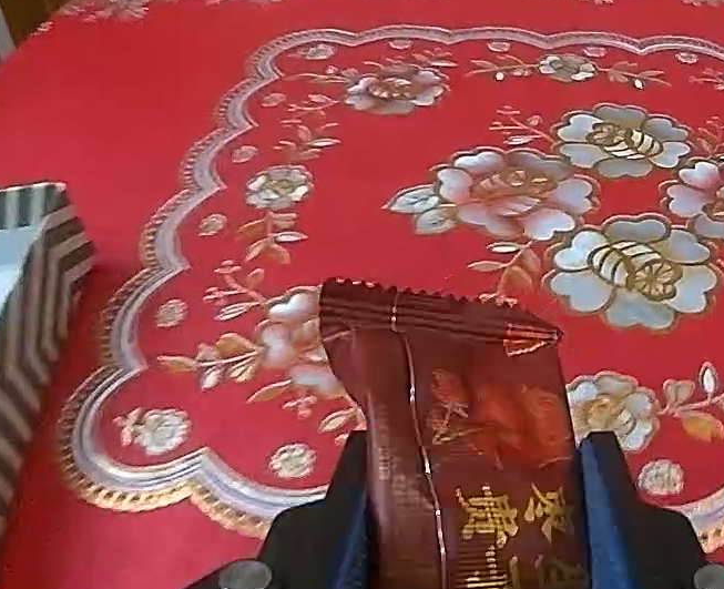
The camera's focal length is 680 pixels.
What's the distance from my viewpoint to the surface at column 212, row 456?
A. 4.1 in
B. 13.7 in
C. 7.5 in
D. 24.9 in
C
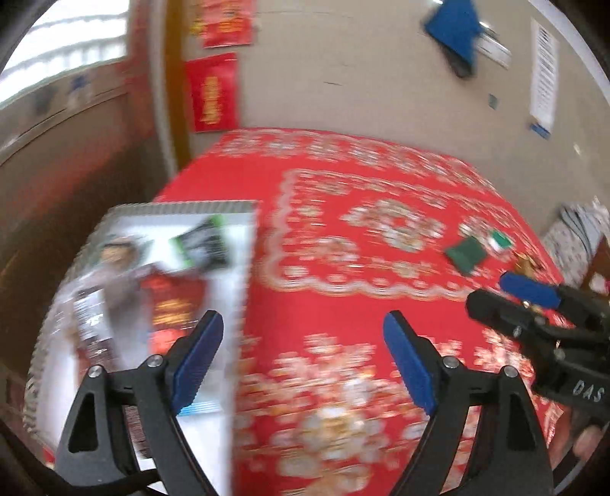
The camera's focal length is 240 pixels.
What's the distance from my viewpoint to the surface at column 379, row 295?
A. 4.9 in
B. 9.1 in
B
